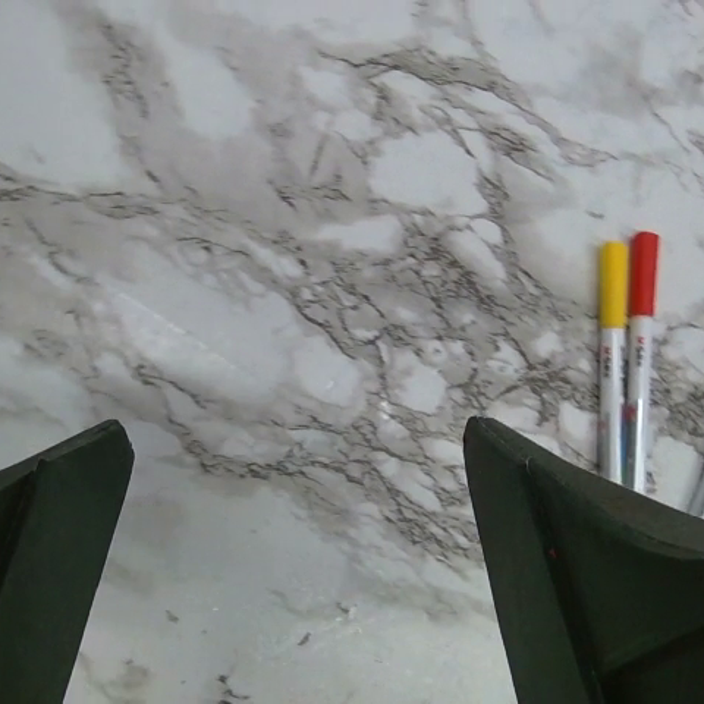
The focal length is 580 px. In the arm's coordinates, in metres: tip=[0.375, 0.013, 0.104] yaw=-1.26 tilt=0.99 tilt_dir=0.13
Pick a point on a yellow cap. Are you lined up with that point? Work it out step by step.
Yellow cap: pixel (613, 264)
Going straight down, the gripper lands at: (248, 424)
Gap right in the picture ≈ 0.177 m
Gap up in the picture ≈ 0.074 m
Picture right, in the arm's axes = (cos(yaw), sin(yaw)) = (cos(-1.26), sin(-1.26)) = (0.306, -0.952)
Picture up, in the arm's axes = (-sin(yaw), cos(yaw)) = (0.952, 0.306)
Move = gap right × picture right + gap up × picture up = 0.177 × (0.306, -0.952) + 0.074 × (0.952, 0.306) = (0.125, -0.146) m
Goal = tip + move = (0.375, 0.013) + (0.125, -0.146) = (0.500, -0.133) m
Distance to move = √(0.125² + (-0.146)²) = 0.192 m
Lined up (within 0.02 m)? 0.192 ≥ 0.02, so no
